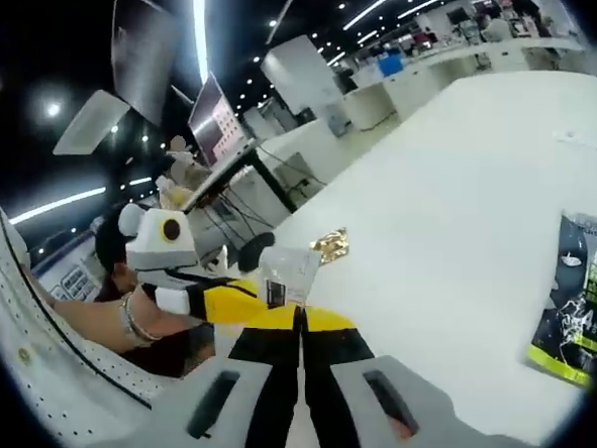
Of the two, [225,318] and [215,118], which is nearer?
[225,318]

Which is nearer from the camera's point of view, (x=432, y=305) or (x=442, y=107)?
(x=432, y=305)

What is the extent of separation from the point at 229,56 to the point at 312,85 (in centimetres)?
190.4

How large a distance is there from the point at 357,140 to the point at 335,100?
1485 mm

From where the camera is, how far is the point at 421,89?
184.2 cm

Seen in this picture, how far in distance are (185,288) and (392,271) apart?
0.658ft

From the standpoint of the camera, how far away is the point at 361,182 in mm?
411

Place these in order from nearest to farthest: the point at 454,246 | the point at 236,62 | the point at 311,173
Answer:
the point at 454,246 < the point at 311,173 < the point at 236,62

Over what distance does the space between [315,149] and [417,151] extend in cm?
168.7

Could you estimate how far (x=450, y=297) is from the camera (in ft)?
0.476

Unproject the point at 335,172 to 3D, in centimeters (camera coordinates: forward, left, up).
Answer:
(209.0, -37.7, 52.4)

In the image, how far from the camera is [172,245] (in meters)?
0.195

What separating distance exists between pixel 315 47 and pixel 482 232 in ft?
17.580

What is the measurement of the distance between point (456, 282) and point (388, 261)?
3.37 inches

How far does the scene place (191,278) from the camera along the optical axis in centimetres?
18.3

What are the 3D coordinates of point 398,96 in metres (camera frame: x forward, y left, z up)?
(2.222, -1.319, 1.672)

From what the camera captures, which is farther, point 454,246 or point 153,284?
point 454,246

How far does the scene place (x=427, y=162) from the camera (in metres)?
0.313

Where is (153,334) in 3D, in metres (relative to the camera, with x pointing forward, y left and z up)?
(0.184, 0.171, -0.133)

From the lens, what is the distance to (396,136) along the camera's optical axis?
0.483 metres

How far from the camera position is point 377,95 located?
2872 mm

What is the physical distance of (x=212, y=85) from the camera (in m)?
0.466

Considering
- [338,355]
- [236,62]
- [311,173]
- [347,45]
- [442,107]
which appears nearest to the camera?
[338,355]
